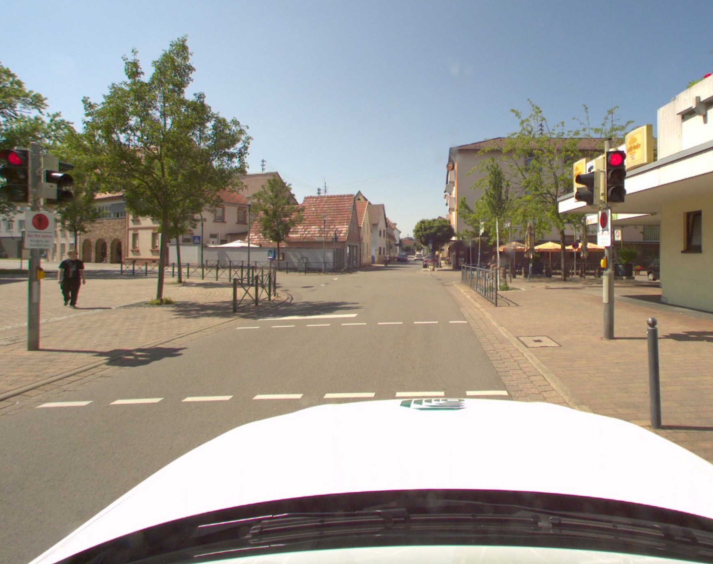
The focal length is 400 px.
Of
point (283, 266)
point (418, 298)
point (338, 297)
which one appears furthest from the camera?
point (283, 266)

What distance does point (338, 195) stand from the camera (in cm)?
4206

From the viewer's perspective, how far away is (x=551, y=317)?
8038mm

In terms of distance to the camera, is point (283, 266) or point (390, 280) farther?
point (283, 266)

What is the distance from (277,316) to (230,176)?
4.81 m

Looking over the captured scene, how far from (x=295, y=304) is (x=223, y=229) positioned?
37.6m

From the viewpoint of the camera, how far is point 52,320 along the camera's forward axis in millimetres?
10754

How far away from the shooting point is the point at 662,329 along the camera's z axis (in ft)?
20.5

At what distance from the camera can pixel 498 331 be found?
7143 mm

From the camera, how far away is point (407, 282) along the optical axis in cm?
2150

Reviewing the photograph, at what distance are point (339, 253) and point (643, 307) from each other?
29.3 m

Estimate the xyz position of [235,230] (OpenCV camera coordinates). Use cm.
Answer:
(-1371, -611, 4988)

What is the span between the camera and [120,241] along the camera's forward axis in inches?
1933

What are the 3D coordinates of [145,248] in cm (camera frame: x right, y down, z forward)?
(-2144, -365, 4600)

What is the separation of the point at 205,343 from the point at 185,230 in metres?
16.8

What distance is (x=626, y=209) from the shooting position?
35.9 ft

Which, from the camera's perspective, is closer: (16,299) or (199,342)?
(199,342)

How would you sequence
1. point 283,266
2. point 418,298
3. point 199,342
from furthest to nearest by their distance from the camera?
point 283,266 > point 418,298 > point 199,342

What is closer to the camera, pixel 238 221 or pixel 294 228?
pixel 294 228

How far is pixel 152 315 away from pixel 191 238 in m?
37.4

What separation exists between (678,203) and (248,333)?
10679 mm

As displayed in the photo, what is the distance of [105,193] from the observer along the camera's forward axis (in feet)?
42.7

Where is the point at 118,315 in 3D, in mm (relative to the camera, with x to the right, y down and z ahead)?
(-5823, 763, 11337)
